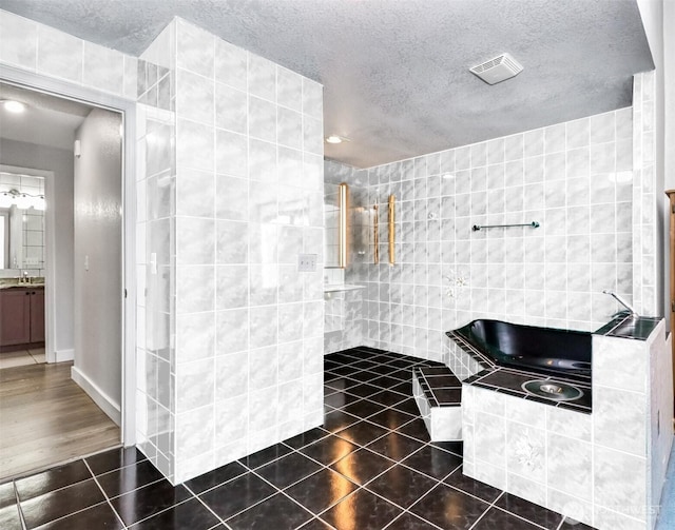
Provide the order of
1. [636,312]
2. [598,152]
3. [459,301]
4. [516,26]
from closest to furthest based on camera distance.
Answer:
[516,26] < [636,312] < [598,152] < [459,301]

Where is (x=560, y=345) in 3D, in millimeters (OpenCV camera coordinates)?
(1909, 686, 3227)

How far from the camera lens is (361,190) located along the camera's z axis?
191 inches

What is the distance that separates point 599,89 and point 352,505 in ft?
9.88

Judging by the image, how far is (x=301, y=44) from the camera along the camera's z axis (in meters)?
2.04

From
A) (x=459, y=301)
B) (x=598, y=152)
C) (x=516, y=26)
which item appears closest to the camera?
(x=516, y=26)

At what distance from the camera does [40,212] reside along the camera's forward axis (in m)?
5.30

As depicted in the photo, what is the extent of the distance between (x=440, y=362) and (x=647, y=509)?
2.55 metres

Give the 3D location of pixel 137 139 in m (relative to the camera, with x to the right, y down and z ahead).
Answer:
(-1.18, -0.74, 2.23)

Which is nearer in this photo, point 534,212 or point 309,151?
point 309,151

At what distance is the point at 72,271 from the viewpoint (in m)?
4.33

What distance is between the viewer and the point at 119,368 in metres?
2.61

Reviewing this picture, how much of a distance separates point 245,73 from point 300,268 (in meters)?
1.19

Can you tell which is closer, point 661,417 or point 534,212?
point 661,417

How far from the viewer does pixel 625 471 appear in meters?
1.53

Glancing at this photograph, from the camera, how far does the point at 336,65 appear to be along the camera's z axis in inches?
89.1

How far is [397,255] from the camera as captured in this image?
4.52 m

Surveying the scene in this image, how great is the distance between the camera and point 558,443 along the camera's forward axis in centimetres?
169

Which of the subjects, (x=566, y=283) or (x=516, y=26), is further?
(x=566, y=283)

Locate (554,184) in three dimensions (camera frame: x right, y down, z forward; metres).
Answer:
(1.90, -0.70, 3.30)

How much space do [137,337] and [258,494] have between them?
1.13 m

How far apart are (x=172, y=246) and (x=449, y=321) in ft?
9.89

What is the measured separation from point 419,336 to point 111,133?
347cm
